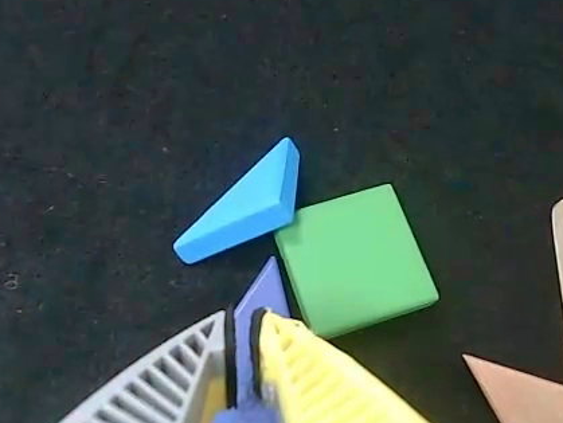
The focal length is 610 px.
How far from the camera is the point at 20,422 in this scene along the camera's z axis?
0.492ft

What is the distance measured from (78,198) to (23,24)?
0.065 m

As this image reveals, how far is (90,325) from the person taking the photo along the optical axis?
161 mm

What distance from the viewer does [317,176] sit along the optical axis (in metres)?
0.182

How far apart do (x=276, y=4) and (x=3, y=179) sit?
0.338ft

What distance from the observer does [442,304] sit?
0.552 ft

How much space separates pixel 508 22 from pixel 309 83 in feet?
0.233

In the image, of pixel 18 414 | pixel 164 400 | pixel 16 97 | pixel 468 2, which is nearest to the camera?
pixel 164 400

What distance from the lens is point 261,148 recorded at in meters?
0.185

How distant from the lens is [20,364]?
156 mm

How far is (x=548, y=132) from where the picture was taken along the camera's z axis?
0.192m

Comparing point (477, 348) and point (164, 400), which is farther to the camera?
point (477, 348)

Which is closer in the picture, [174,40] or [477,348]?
[477,348]

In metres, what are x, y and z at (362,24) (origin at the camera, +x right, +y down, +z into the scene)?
(0.026, -0.061, 0.205)

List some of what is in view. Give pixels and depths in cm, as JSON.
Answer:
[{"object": "dark-blue triangle", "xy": [261, 296], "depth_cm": 15.7}]

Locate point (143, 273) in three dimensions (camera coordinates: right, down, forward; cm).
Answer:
(-3.8, 1.7, 16.7)

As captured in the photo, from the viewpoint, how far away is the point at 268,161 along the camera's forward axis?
176 mm
